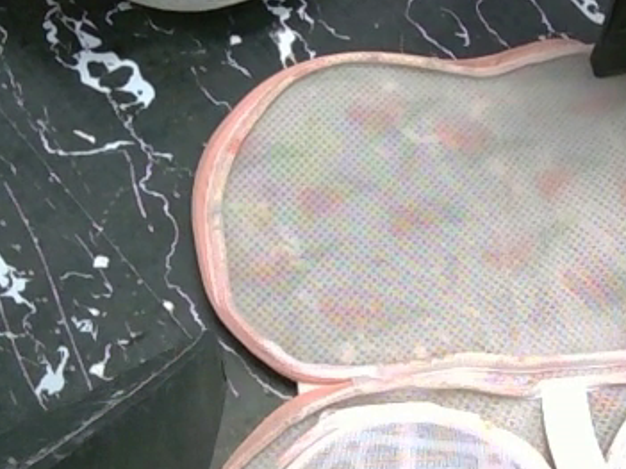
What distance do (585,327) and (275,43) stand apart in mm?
217

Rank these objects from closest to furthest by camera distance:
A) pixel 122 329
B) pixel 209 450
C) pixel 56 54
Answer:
1. pixel 209 450
2. pixel 122 329
3. pixel 56 54

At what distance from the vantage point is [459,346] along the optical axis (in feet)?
1.172

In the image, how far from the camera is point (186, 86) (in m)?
0.403

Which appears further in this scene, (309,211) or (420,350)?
(309,211)

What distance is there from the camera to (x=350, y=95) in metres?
0.407

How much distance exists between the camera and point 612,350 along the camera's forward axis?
36.1cm

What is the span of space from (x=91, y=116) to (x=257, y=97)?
7.9 centimetres

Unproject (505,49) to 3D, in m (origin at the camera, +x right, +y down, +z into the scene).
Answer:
(0.109, -0.105, 0.428)

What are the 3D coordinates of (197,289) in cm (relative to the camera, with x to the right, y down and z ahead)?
(-5.0, 2.5, 36.2)

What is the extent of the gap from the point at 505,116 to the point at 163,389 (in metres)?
0.326

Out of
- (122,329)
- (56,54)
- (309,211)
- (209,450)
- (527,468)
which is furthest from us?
(56,54)

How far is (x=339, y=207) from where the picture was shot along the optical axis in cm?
38.2

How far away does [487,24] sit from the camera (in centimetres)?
43.4

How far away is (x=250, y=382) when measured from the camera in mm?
346

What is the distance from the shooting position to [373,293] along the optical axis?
14.39 inches

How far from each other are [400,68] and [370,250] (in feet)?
0.353

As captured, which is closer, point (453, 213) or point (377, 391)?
point (377, 391)

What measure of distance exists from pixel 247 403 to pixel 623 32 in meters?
0.262

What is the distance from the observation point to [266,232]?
374 mm

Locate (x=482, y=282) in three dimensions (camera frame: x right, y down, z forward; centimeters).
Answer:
(8.4, 2.4, 37.1)

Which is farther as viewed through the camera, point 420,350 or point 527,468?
point 420,350

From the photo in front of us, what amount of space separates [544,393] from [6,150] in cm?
27.2
